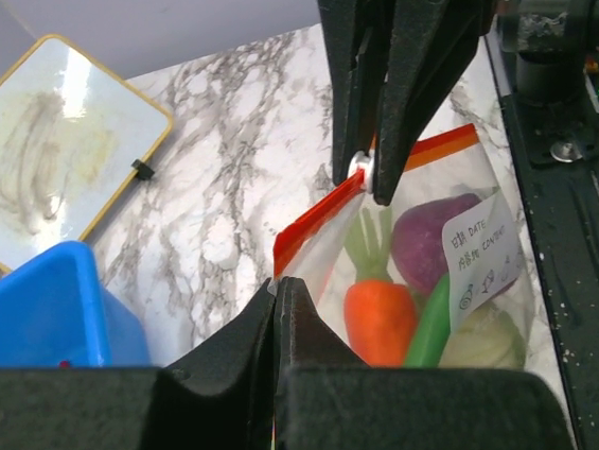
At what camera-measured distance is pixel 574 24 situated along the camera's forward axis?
0.381 m

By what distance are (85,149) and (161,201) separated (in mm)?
126

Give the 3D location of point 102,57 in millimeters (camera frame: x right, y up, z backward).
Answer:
(-371, 314, -866)

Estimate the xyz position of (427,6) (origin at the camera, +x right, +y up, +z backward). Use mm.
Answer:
(39, 66, -139)

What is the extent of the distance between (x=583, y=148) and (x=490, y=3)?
33.2 cm

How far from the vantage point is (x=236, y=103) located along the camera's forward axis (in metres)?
0.688

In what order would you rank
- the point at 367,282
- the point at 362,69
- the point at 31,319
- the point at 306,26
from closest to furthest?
the point at 362,69
the point at 367,282
the point at 31,319
the point at 306,26

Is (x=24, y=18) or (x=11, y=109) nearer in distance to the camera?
(x=11, y=109)

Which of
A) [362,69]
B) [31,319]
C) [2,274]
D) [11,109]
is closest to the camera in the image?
[362,69]

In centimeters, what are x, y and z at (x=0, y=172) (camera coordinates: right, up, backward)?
(-38.5, 6.8, -59.1)

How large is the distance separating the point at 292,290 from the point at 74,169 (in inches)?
22.99

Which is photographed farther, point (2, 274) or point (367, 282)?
point (2, 274)

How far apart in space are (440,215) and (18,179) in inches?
22.89

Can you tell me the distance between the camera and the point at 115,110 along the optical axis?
25.51 inches

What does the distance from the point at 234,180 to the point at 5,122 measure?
31.1 cm

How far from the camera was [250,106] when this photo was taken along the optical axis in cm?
67.2

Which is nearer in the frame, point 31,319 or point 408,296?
point 408,296

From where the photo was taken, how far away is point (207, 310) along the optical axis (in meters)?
0.504

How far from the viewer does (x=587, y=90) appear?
0.474m

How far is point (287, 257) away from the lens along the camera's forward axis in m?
0.137

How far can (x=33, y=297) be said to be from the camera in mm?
470

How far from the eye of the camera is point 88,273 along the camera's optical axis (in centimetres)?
41.6

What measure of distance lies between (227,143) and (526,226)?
39.9cm
